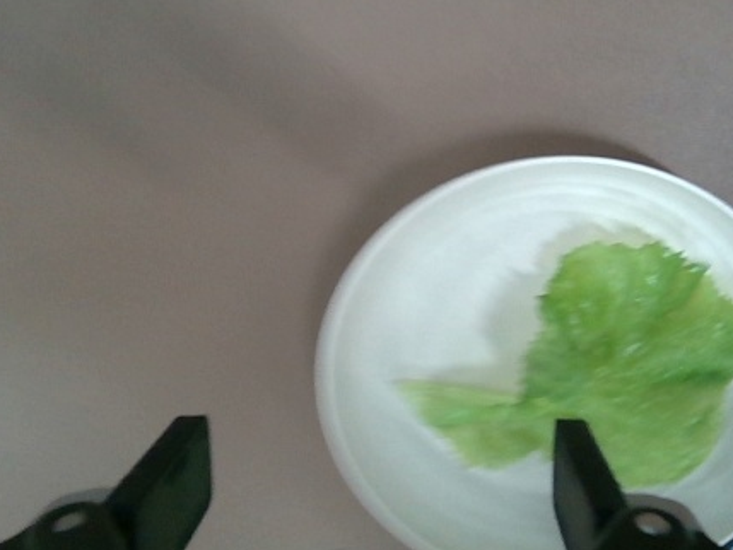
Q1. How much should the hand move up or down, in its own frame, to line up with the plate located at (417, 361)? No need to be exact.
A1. down 3 cm

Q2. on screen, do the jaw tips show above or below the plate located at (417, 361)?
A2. below

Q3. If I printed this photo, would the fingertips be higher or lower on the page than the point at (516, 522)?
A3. higher

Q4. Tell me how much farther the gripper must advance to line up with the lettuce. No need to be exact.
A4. 15 cm

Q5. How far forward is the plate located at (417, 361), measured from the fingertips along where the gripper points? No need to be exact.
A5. 17 cm

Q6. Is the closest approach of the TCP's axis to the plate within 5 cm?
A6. yes

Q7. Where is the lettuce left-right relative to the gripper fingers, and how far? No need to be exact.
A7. right 11 cm

